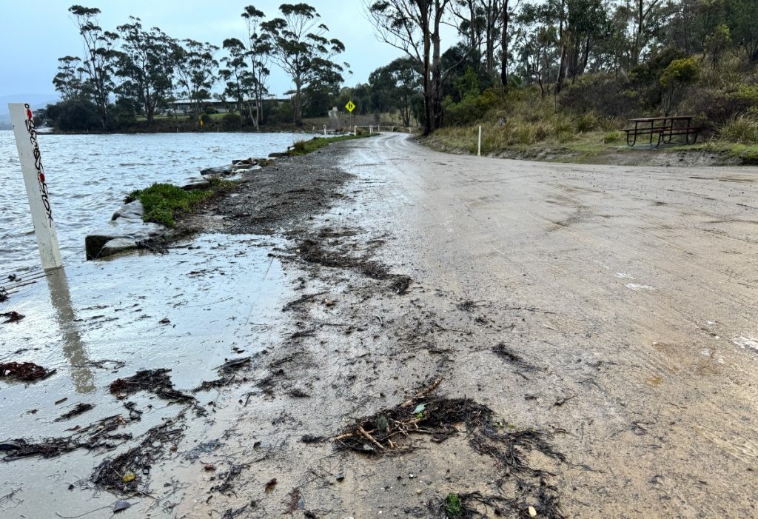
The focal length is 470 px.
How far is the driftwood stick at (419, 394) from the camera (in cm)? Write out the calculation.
Edge pixels: (403, 407), (442, 379)
Physical span: about 26.2 cm
Apparent span = sqrt((442 - 403)^2 + (407 - 379)^2) = 48 px
Distance = focal length * physical span / apparent span = 470 * 26.2 / 48 = 256.5 cm
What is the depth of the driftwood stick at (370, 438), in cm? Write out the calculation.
Edge pixels: (358, 426), (383, 449)
Physical span: about 16.2 cm
Apparent span = sqrt((383 - 358)^2 + (449 - 426)^2) = 34 px
Distance = focal length * physical span / apparent span = 470 * 16.2 / 34 = 223.9 cm
